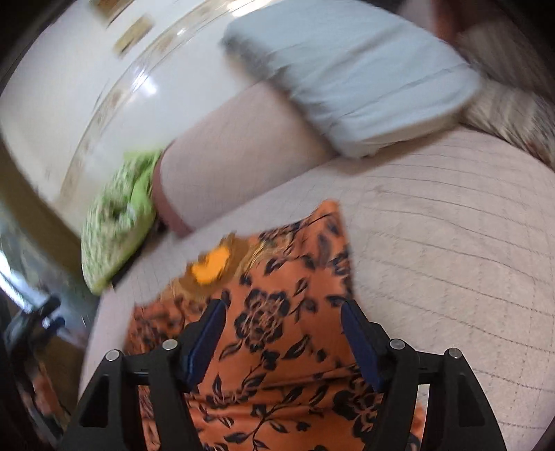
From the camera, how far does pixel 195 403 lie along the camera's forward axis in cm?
18.5

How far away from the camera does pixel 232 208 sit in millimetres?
485

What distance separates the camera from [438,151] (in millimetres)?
244

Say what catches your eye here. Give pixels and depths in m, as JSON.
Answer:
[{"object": "pale checked bedcover", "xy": [451, 243], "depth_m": 0.168}]

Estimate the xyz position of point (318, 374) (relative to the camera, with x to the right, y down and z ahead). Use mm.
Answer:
(31, 107, 152)

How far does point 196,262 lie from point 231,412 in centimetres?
26.6

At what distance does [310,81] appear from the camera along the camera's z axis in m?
0.242

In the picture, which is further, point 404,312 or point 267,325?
point 267,325

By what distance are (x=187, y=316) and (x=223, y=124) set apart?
1.318 ft

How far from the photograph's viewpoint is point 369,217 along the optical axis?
25.2cm

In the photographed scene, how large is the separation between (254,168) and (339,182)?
0.190 meters

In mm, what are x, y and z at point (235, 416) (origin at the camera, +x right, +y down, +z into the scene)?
(-46, 173, 160)

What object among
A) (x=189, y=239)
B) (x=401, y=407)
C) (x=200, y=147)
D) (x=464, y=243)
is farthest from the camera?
(x=189, y=239)

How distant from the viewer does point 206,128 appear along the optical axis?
43.8 centimetres

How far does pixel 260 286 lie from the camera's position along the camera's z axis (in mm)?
249

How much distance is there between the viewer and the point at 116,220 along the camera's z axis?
431 millimetres

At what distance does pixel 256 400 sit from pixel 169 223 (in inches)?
20.33

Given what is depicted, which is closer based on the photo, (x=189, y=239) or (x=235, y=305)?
(x=235, y=305)
